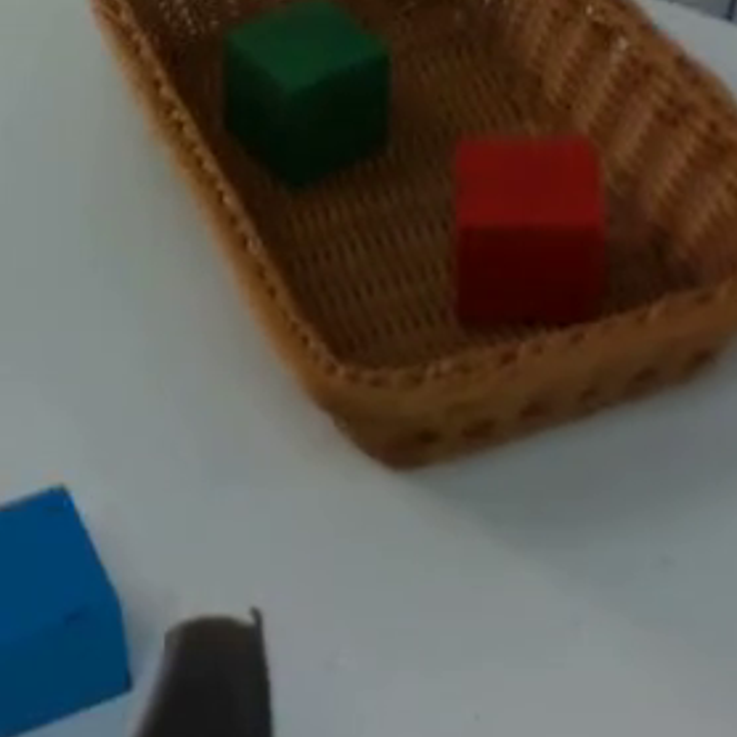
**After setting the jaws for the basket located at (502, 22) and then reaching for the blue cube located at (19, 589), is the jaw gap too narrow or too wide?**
too wide

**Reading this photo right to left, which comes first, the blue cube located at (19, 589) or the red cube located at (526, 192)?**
the red cube

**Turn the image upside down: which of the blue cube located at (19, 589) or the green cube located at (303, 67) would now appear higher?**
the blue cube

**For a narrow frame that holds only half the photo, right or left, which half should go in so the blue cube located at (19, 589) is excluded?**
right

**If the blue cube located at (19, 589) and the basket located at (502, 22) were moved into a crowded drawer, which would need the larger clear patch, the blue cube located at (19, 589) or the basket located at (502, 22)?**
the basket

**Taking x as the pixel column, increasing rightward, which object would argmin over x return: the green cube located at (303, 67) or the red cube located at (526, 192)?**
the green cube

